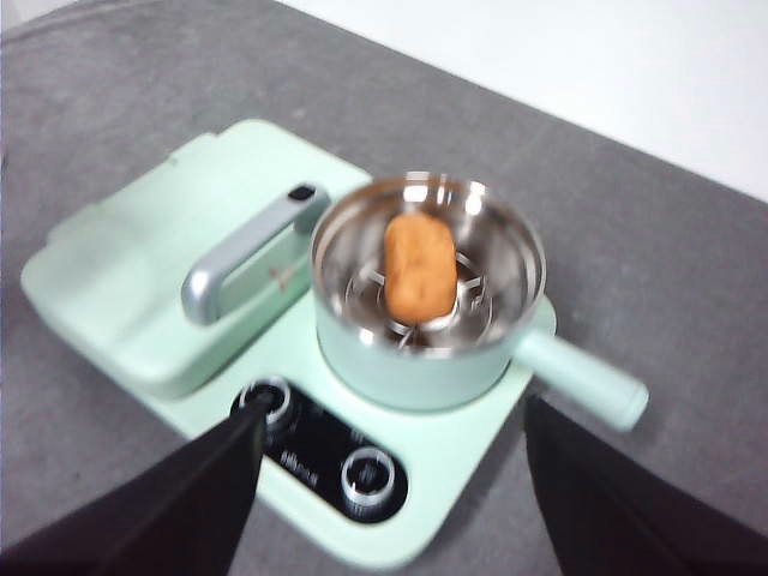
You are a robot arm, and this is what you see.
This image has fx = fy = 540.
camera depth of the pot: 32cm
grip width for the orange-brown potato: 5cm
